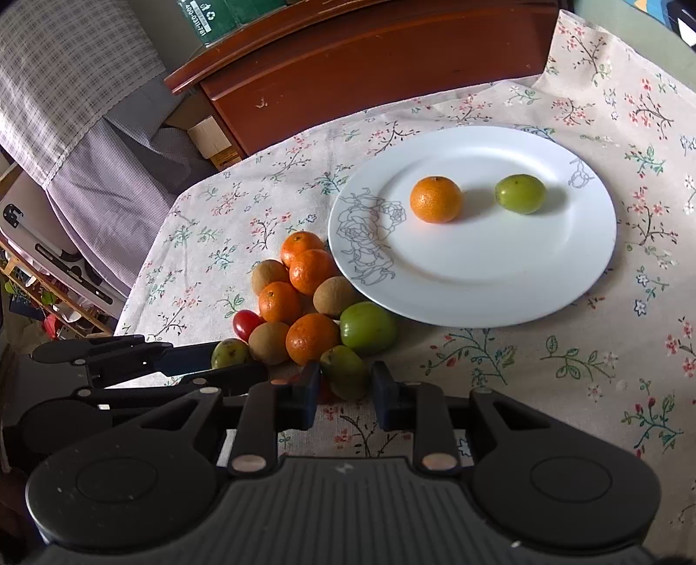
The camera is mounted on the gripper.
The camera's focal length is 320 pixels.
Q: The point at (x=125, y=458) and the point at (x=242, y=213): which one is nearer to the camera?
a. the point at (x=125, y=458)
b. the point at (x=242, y=213)
A: a
Q: Please compute the straight-line distance between the point at (x=95, y=224) and the point at (x=570, y=419).
a. 75cm
b. 144cm
A: a
Q: The point at (x=137, y=100) is how far from the camera?
a. 94cm
b. 20cm
c. 43cm
A: c
Q: What distance is the point at (x=570, y=419) from the camera at?
a. 12cm
b. 7cm
c. 3cm
d. 5cm
A: a
Q: what is distance of the point at (x=95, y=330) to the camera
a. 83cm
b. 175cm
A: a
Q: What's the range from the camera to the point at (x=95, y=224)?
a. 90cm
b. 51cm
c. 160cm
A: b
Q: the depth at the point at (x=403, y=198)?
a. 5cm
b. 11cm
c. 2cm
d. 24cm
A: d
Q: How far is the point at (x=403, y=198) to the point at (x=95, y=330)?
a. 58cm
b. 105cm
A: b
